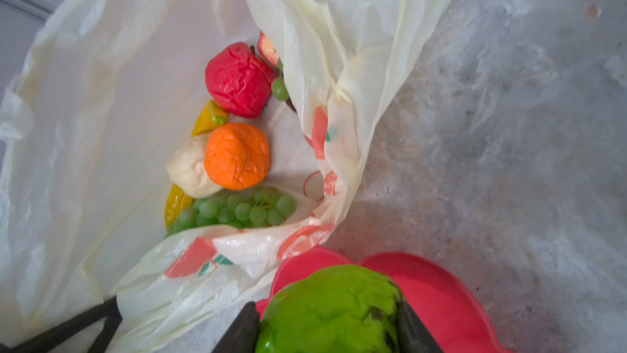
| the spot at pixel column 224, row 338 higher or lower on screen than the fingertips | lower |
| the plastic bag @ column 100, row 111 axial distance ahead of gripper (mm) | 109 |
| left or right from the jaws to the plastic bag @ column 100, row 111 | left |
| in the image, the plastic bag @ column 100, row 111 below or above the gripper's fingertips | above |
